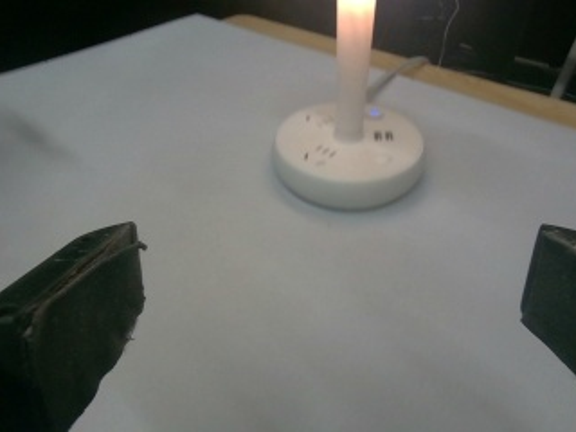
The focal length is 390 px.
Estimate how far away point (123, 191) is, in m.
0.312
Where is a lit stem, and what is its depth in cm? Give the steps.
Pixel: (355, 62)
Edge pixels: (340, 70), (368, 71)
Apparent size = sqrt((368 - 340)**2 + (71 - 70)**2) = 28 px
True size ~ 1.9 cm
Depth = focal length * true size / apparent size = 390 * 1.9 / 28 = 26.5 cm
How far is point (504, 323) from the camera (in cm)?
21.8
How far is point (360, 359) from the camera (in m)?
0.205
